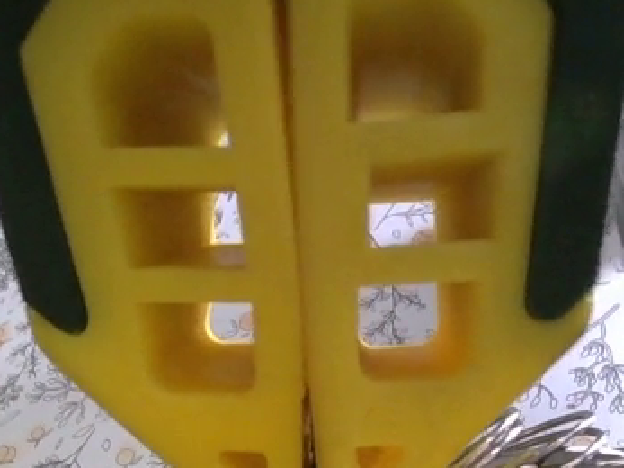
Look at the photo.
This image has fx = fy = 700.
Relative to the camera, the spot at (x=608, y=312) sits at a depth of 32.4 cm.
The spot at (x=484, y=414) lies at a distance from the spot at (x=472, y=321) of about 1.0 cm.
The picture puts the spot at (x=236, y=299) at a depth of 6.2 cm.
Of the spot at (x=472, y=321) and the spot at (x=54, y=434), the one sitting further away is the spot at (x=54, y=434).
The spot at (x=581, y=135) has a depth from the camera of 5.5 cm.
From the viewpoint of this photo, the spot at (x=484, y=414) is 6.5 cm away.
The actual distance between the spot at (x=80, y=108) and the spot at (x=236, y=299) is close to 2.0 cm.
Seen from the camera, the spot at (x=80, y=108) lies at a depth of 5.6 cm.
